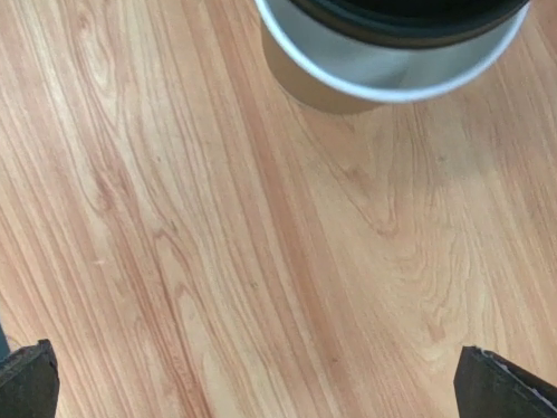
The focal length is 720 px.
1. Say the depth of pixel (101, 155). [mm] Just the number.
300
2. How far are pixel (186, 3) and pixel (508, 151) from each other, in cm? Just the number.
15.1
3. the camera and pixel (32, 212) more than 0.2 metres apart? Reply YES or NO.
YES
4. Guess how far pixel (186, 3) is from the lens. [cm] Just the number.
30.9
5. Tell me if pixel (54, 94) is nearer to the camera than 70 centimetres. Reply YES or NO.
YES
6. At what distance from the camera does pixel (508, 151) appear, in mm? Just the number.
319
